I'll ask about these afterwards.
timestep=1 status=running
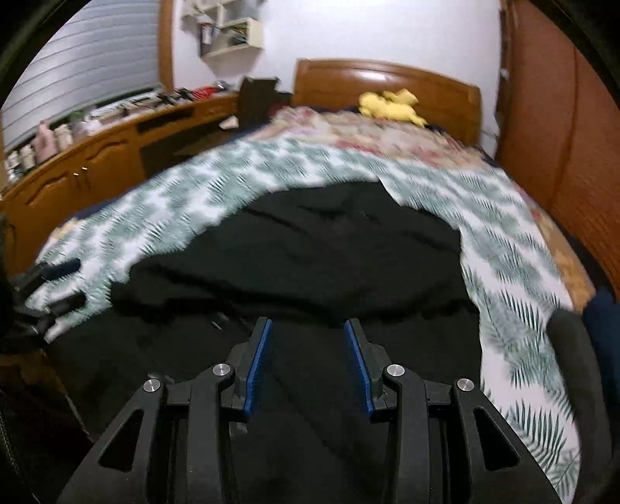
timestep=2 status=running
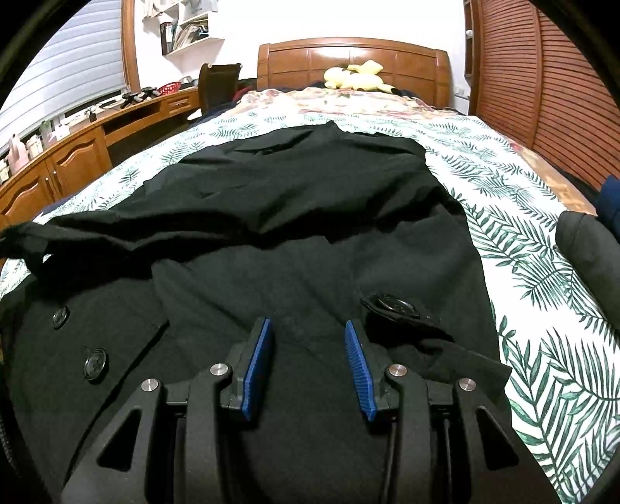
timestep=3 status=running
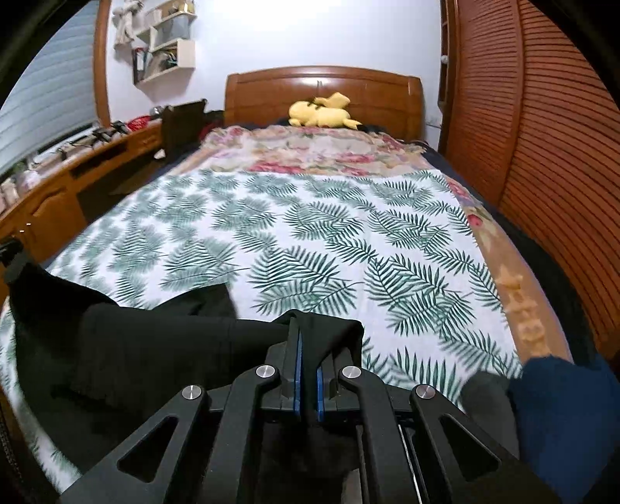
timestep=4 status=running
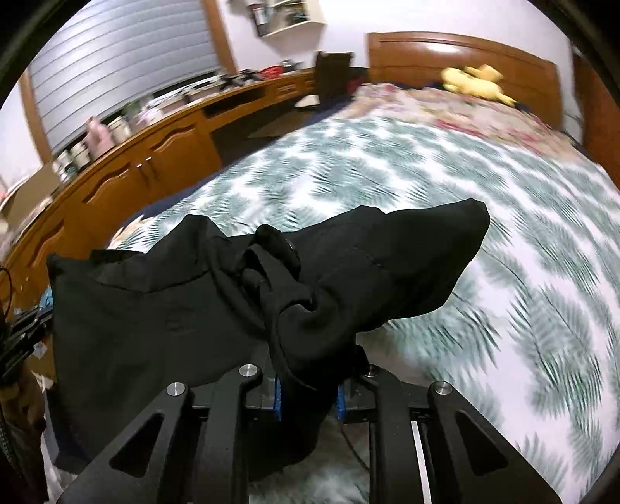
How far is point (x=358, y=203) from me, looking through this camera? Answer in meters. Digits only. 0.391
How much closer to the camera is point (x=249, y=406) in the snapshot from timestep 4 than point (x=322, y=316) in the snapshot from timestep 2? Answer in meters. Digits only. 0.070
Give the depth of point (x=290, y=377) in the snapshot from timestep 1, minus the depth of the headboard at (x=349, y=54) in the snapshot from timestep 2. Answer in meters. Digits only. -1.051
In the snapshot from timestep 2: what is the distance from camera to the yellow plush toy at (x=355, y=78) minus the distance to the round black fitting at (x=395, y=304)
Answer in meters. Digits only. 1.215
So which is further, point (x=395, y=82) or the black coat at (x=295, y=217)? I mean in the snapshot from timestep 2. point (x=395, y=82)
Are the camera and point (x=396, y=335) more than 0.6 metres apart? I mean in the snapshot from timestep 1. No.
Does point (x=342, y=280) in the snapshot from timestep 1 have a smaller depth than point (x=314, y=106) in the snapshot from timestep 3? Yes.
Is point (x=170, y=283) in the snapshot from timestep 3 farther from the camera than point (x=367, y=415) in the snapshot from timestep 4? Yes.
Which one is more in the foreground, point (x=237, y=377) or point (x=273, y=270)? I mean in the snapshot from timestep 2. point (x=237, y=377)
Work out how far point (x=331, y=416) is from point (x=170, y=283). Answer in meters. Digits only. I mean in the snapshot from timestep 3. 0.412
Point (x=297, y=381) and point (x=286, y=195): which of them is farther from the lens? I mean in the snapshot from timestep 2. point (x=286, y=195)
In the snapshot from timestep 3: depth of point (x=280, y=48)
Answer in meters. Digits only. 1.296
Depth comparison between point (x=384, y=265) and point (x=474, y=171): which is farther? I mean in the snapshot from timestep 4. point (x=474, y=171)
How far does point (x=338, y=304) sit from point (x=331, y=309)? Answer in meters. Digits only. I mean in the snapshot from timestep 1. 0.011
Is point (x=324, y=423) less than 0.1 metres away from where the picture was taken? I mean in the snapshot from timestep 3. Yes.
